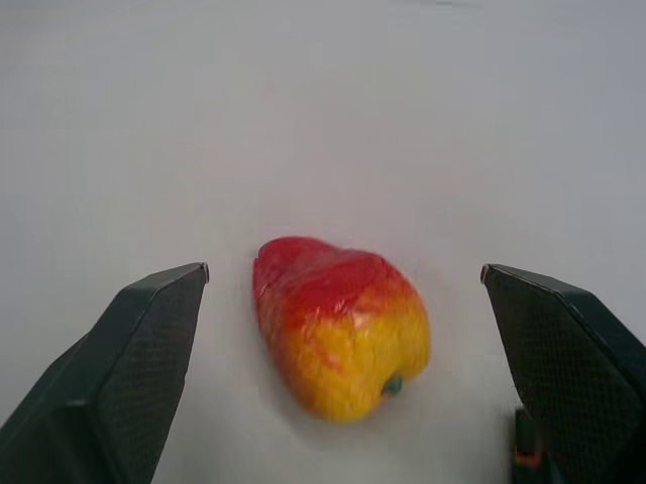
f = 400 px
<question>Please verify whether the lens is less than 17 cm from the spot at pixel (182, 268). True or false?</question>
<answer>true</answer>
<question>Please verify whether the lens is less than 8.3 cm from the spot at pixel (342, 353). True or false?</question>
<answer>false</answer>
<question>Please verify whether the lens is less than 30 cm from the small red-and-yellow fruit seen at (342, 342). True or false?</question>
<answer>true</answer>
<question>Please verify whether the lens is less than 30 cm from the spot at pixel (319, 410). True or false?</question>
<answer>true</answer>
